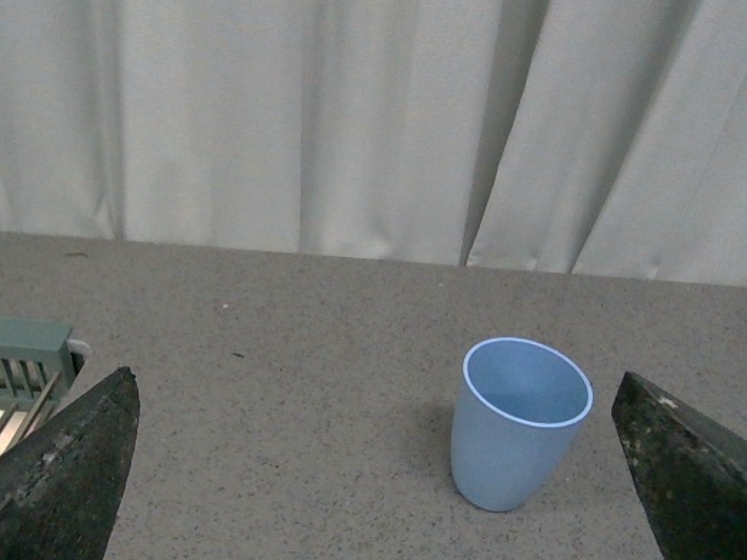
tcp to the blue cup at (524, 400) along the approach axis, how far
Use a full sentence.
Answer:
Along the gripper's pointing direction, the blue cup at (524, 400) lies ahead of the fingertips by 22.8cm.
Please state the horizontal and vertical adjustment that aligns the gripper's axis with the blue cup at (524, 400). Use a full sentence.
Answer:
The in-plane displacement from the gripper axis to the blue cup at (524, 400) amounts to 13.6cm right and 20.1cm down.
